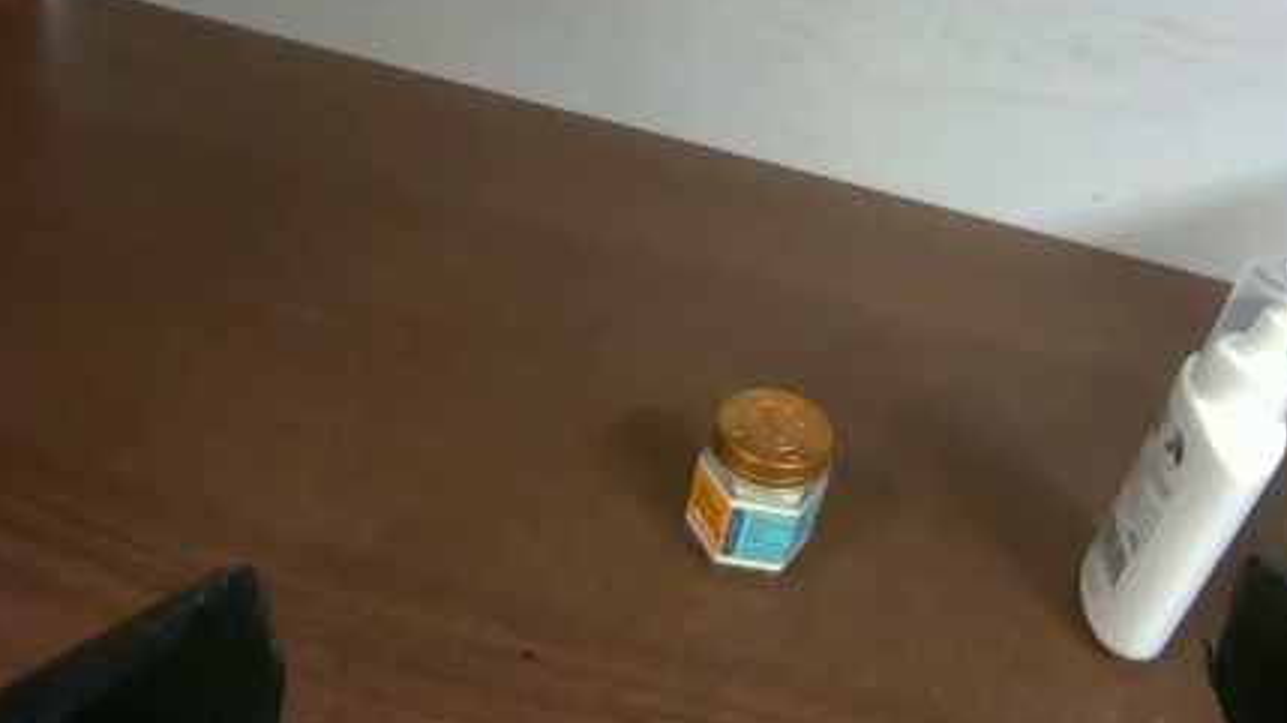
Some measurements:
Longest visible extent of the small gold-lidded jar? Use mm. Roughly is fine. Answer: 57 millimetres
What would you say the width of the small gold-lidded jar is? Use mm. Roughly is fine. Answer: 40 millimetres
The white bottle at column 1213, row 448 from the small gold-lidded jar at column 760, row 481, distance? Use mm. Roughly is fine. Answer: 134 millimetres
